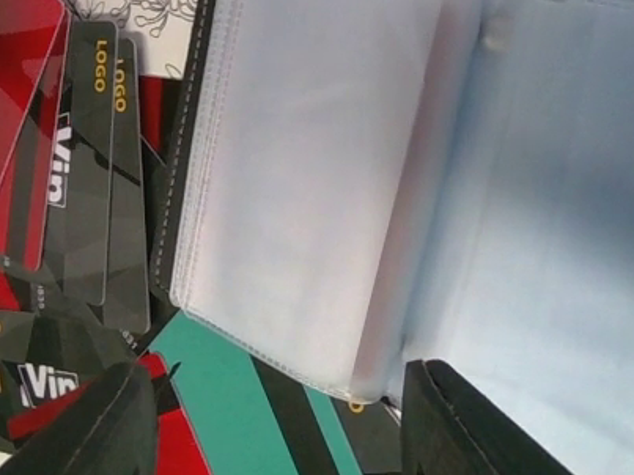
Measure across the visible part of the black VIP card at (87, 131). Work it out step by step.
True size ≈ 8.7 cm
Edges: (81, 299), (92, 21)
Size in the image = √((92 - 81)² + (299 - 21)²) = 278 px
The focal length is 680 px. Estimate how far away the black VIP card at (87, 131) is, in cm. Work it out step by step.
Depth = focal length · true size / size in the image = 680 · 8.7 / 278 = 21.3 cm
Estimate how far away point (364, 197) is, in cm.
14.6
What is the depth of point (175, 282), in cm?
18.2
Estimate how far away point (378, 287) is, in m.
0.147
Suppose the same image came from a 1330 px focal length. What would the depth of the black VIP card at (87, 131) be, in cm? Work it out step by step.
Depth = focal length · true size / size in the image = 1330 · 8.7 / 278 = 41.6 cm
